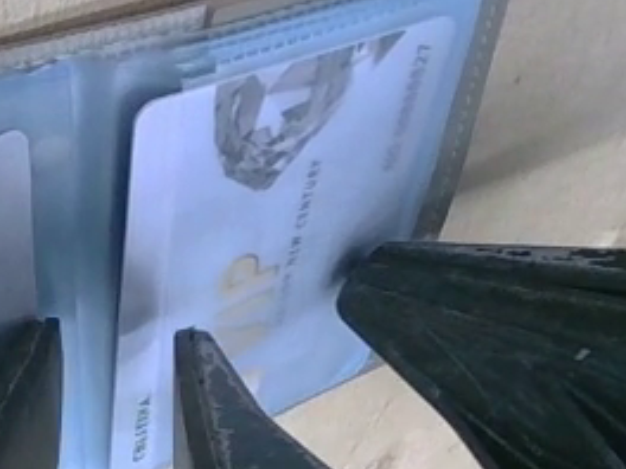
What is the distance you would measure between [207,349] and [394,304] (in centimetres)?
4.9

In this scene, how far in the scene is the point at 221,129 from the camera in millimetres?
141

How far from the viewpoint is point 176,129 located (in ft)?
0.45

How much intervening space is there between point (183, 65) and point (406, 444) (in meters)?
0.16

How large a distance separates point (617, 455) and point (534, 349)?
2.0 centimetres

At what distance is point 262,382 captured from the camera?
0.19 metres

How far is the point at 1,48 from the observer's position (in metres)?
0.12

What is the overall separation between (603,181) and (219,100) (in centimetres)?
13.1

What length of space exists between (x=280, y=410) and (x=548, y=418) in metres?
0.06

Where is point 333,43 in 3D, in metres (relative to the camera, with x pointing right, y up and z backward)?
(0.002, 0.027, -0.146)

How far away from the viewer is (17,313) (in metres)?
0.14

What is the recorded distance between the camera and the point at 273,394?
197 mm

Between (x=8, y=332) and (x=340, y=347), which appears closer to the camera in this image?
(x=8, y=332)

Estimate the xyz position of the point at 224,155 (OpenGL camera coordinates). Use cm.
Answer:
(-1.3, 1.1, -14.4)

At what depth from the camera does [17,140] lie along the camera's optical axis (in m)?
0.12

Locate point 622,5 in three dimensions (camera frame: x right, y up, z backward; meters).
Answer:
(0.057, 0.043, -0.200)

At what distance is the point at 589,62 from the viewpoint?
20.6 centimetres

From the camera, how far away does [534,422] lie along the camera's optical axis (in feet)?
0.56

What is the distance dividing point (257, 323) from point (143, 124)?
0.182 ft
